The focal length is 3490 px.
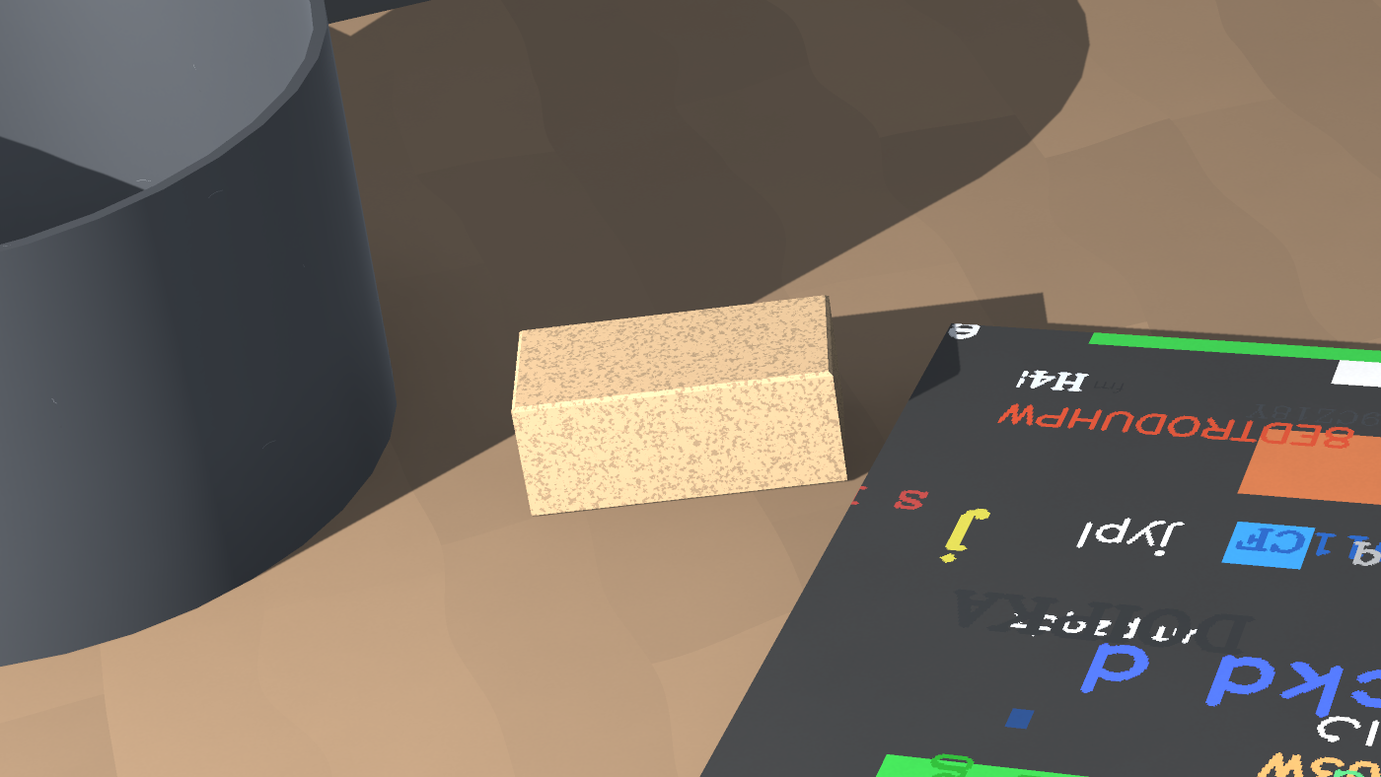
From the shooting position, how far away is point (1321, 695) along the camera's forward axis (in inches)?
24.97

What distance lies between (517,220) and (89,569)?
0.18 meters

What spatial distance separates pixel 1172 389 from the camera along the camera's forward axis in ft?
2.39

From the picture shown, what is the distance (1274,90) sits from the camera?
0.86 meters

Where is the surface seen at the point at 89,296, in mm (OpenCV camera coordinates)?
(-119, -18, 688)

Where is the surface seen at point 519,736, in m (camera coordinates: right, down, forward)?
(-0.033, 0.068, 0.678)

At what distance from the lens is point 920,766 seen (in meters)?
0.63

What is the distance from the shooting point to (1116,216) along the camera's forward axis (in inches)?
32.29

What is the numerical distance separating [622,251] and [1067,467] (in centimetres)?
16.7

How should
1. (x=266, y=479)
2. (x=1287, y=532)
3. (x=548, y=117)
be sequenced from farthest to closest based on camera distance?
1. (x=548, y=117)
2. (x=266, y=479)
3. (x=1287, y=532)

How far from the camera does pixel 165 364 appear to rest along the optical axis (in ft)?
2.31

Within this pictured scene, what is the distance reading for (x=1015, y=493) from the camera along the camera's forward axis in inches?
27.75

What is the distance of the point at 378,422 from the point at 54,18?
137 millimetres

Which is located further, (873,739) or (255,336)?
(255,336)

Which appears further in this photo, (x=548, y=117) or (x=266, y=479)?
(x=548, y=117)

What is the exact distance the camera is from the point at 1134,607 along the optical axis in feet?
2.18

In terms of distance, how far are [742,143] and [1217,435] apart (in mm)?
204
